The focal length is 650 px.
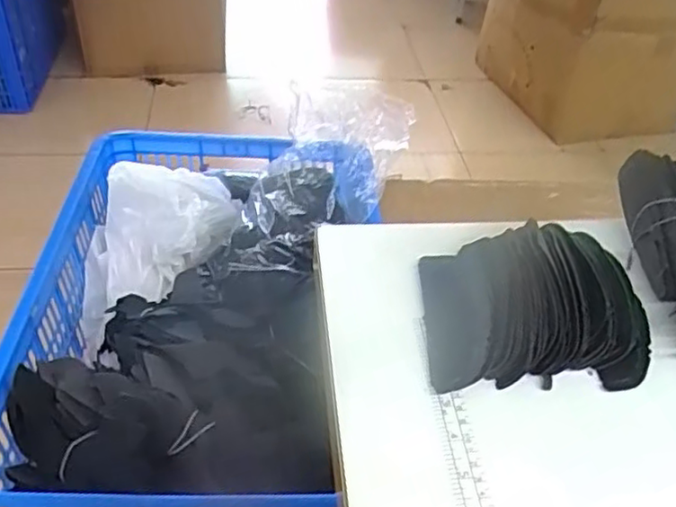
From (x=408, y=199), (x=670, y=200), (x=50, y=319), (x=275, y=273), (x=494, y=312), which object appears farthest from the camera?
(x=408, y=199)

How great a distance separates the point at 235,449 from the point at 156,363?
122 mm

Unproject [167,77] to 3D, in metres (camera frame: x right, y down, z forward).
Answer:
(-0.648, -0.668, 2.479)

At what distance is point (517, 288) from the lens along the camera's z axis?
1.495 feet

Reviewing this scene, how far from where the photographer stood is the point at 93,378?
2.162 ft

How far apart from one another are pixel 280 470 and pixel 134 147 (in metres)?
0.576

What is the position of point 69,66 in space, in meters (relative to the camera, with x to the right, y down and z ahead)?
(-0.963, -0.669, 2.339)

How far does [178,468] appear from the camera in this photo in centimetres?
63.1

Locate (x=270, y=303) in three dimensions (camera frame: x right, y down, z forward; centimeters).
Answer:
(-8.6, 6.3, 82.6)

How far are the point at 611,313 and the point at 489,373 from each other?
97mm

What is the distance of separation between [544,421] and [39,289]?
563mm

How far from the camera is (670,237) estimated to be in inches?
19.65

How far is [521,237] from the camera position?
0.494m

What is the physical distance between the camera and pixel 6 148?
197.7cm

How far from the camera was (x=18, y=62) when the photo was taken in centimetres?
207.8

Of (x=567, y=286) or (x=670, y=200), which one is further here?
(x=670, y=200)

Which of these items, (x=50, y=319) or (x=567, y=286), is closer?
(x=567, y=286)

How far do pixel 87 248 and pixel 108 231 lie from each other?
3.9 centimetres

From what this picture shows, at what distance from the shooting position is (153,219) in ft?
2.856

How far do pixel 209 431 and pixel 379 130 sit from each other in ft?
1.545

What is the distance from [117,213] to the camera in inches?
34.41

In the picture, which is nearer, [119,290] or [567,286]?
[567,286]

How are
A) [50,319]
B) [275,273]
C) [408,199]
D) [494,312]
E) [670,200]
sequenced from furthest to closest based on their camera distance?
[408,199] > [275,273] > [50,319] > [670,200] > [494,312]
